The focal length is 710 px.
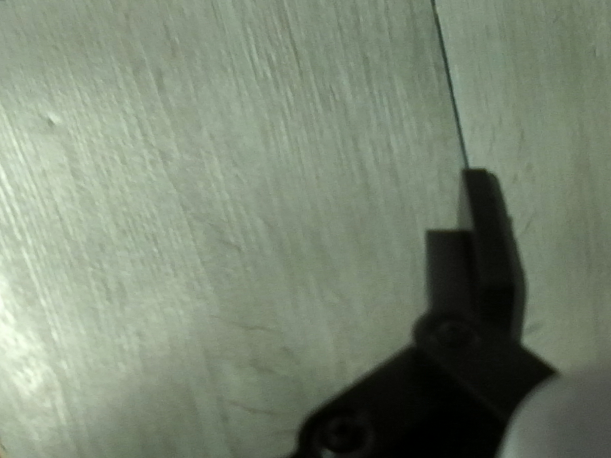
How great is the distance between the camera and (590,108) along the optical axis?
0.389 m

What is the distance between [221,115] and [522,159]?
171mm

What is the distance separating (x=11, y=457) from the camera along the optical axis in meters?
0.462

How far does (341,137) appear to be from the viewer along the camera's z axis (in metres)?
0.398

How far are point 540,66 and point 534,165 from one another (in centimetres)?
5.7

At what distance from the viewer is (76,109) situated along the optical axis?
395mm

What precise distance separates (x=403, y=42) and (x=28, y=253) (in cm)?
23.6

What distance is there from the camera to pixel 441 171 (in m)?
0.402

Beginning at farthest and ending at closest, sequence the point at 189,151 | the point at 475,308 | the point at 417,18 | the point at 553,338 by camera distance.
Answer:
1. the point at 553,338
2. the point at 189,151
3. the point at 417,18
4. the point at 475,308

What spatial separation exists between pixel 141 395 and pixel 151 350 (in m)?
0.030

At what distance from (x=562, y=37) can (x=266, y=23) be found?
16.1cm

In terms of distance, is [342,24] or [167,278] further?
[167,278]

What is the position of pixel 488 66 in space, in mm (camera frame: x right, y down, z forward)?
(101, -90, 383)

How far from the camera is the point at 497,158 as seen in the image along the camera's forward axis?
39.9 centimetres

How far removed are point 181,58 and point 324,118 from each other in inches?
3.19

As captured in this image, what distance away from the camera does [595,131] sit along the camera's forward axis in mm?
393

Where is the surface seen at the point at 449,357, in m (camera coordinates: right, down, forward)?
(0.021, 0.019, 0.103)

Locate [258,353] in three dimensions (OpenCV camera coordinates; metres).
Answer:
(-0.027, 0.074, 0.440)

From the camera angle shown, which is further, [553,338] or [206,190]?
[553,338]

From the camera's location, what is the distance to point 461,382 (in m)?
0.099

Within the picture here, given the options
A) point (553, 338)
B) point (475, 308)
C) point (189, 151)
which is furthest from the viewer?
point (553, 338)

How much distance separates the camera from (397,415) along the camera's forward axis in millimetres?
102

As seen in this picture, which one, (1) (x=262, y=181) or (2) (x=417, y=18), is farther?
(1) (x=262, y=181)
